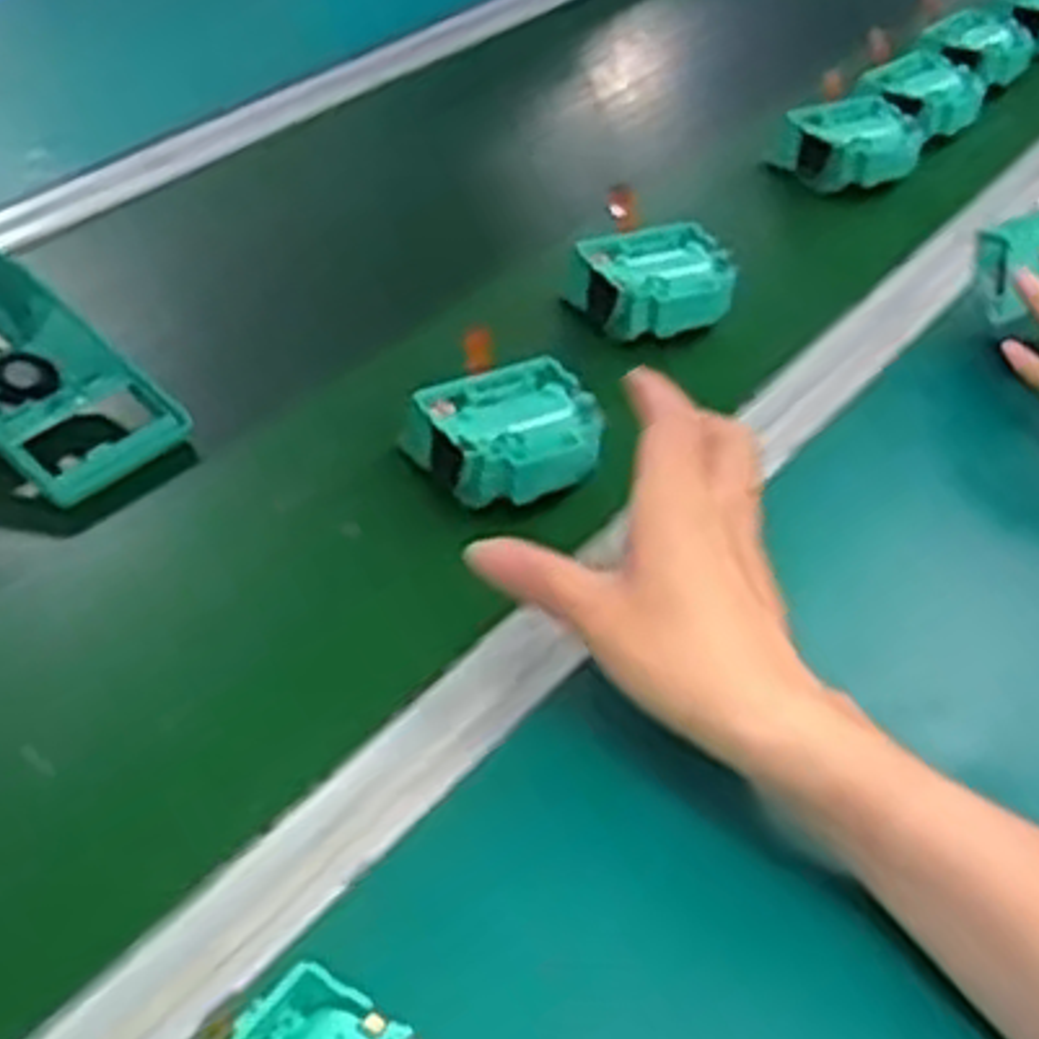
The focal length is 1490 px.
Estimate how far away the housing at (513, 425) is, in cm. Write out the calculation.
Edge pixels: (400, 435), (604, 433)
Actual size ≈ 9.6 cm
Size in pixels = √((604 - 400)² + (435 - 433)²) = 204 px
Depth = focal length × actual size / size in pixels = 1490 × 9.6 / 204 = 70.1 cm
